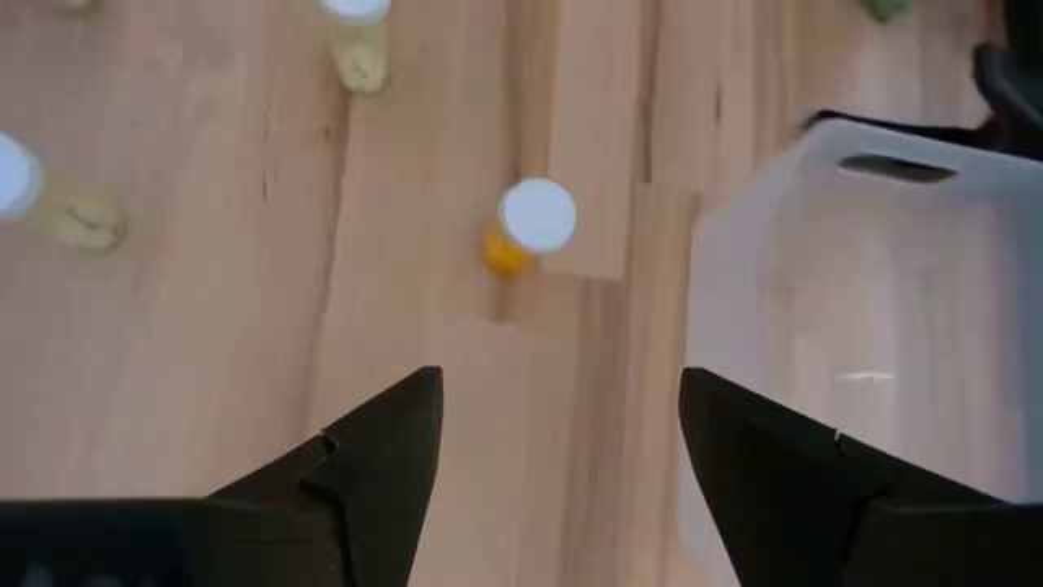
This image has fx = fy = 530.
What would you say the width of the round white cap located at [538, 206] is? Just about 2.7 cm.
